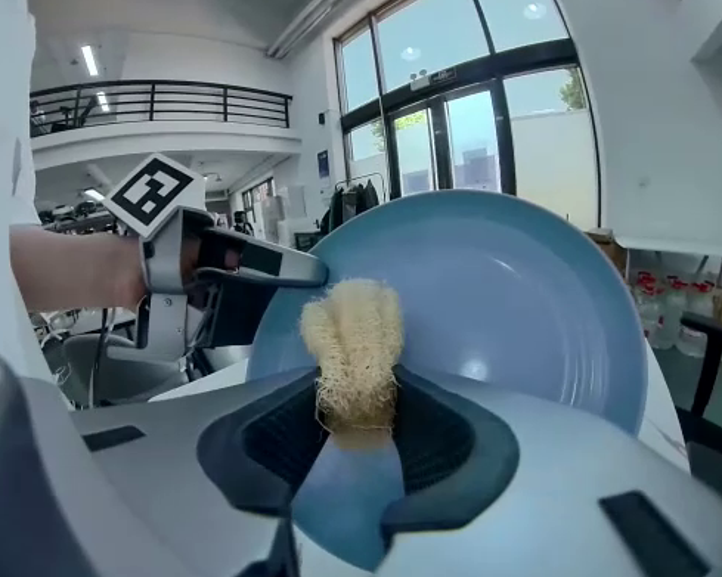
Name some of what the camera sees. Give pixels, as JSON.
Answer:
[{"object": "sponge", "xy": [353, 340]}]

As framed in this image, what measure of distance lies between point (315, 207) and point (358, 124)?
1684 millimetres

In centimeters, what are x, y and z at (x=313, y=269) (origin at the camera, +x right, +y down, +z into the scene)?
(-4.1, -1.6, 18.8)

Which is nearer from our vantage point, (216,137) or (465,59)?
(465,59)

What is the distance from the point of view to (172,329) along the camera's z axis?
135 mm

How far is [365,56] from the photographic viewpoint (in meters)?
2.449

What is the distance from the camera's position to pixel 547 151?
1622mm

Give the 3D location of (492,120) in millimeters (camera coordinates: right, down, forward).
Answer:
(1498, -1829, 1846)

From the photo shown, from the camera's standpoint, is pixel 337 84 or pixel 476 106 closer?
pixel 476 106

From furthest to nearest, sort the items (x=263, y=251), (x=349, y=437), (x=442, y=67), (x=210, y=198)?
(x=210, y=198)
(x=442, y=67)
(x=263, y=251)
(x=349, y=437)

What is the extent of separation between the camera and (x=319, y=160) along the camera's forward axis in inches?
137.38

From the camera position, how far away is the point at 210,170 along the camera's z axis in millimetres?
4048

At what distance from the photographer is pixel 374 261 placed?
199mm

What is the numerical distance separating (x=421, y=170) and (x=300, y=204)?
252.7cm

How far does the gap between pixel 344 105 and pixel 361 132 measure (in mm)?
661

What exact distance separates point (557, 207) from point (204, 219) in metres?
2.786

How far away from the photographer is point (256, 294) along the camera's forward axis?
0.196m

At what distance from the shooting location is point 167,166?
12.8 centimetres
